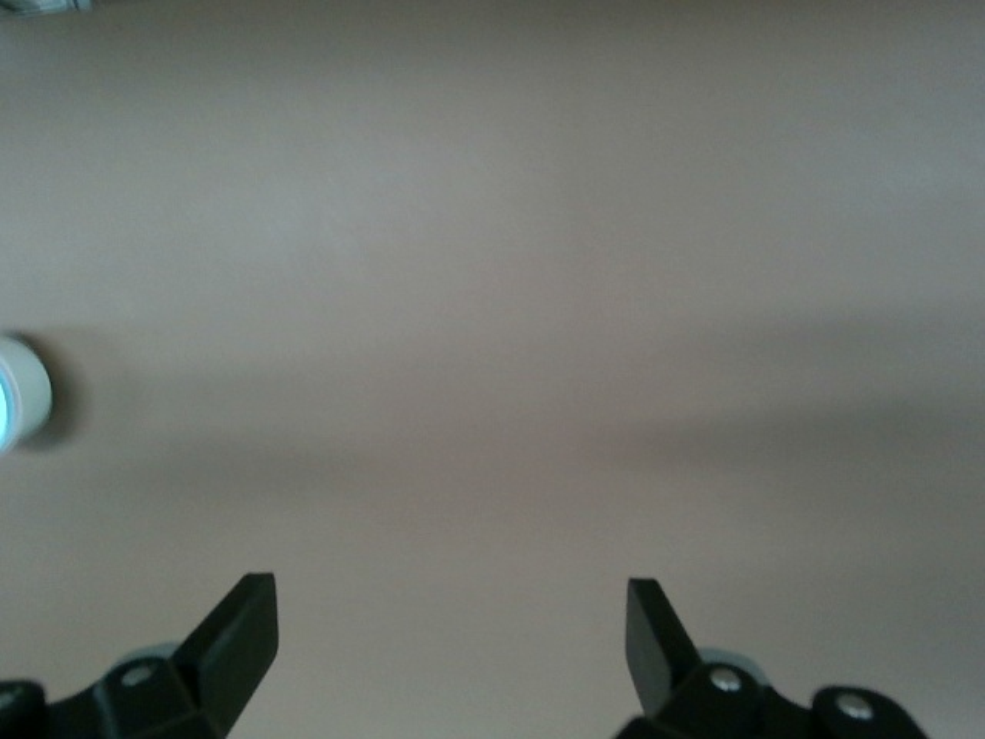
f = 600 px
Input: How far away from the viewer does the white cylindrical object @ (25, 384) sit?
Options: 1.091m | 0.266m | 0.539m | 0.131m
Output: 0.539m
